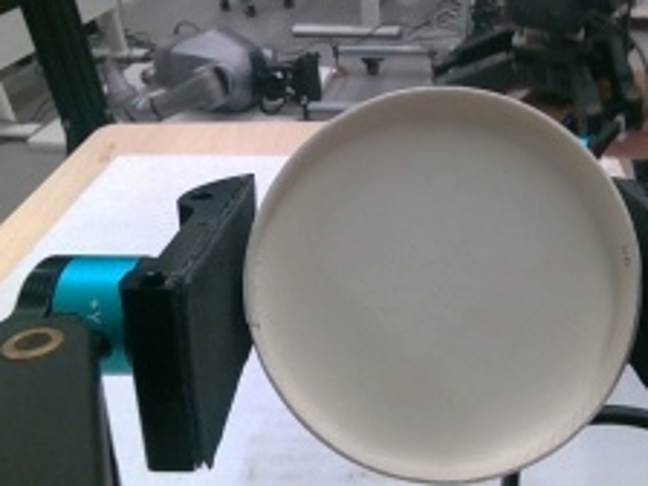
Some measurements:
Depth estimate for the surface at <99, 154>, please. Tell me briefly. 27.9 inches, roughly.
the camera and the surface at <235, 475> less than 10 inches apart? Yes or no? no
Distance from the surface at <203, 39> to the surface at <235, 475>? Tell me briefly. Roughly 79.7 inches.
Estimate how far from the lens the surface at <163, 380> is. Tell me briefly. The camera is 3.0 inches from the surface at <163, 380>.
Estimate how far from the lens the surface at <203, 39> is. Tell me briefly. Maybe 85.1 inches.
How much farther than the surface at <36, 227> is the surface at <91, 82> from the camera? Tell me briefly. By about 31.2 inches.
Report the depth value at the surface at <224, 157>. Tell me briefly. 25.8 inches.
